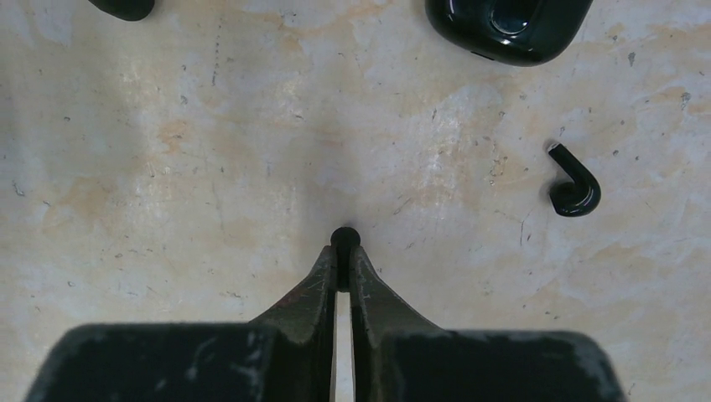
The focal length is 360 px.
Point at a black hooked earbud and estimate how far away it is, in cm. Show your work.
Position in the image: (576, 194)
Opposite edges: (573, 156), (576, 216)
Size in the image = √((576 - 573)² + (216 - 156)²) = 60 px
True size ≈ 2.5 cm
Depth = focal length · true size / size in the image = 360 · 2.5 / 60 = 15.0 cm
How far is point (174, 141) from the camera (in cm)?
14.6
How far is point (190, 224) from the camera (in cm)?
15.8
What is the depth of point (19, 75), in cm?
13.7
